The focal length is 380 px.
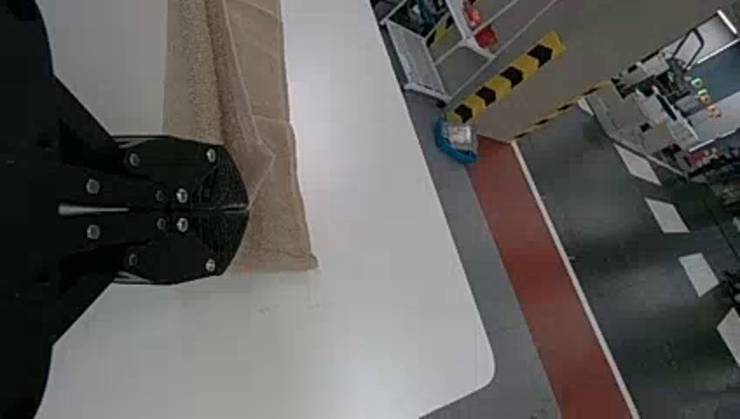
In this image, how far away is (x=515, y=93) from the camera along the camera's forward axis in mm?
2381

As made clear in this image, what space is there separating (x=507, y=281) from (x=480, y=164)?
85.0 centimetres

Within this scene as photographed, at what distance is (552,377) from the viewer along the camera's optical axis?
2.024 meters

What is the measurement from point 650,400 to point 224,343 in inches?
133.26

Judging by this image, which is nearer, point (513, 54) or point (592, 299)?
point (513, 54)

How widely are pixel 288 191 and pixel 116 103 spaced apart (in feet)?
0.579

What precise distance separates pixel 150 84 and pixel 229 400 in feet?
1.013

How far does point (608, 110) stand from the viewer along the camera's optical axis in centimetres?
626.8

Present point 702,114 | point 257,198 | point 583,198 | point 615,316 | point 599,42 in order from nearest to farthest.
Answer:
point 257,198
point 599,42
point 615,316
point 583,198
point 702,114

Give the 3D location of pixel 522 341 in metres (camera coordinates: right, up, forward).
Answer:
(0.777, -0.706, 1.995)

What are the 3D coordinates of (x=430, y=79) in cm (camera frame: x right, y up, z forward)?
(35.8, 84.5, 248.8)

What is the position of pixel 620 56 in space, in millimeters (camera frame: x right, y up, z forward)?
(1499, 926, 2300)

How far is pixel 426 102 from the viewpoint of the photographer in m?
2.499

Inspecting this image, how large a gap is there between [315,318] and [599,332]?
288.5 centimetres

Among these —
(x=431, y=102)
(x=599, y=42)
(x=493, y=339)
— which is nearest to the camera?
(x=493, y=339)

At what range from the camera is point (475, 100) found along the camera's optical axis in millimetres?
2436

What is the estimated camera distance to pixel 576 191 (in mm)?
3710

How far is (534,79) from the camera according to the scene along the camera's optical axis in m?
2.298

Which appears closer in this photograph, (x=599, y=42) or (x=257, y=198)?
(x=257, y=198)

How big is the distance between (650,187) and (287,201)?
7.448m

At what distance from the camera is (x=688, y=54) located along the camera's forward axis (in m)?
8.902

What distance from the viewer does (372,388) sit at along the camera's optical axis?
1.263 ft
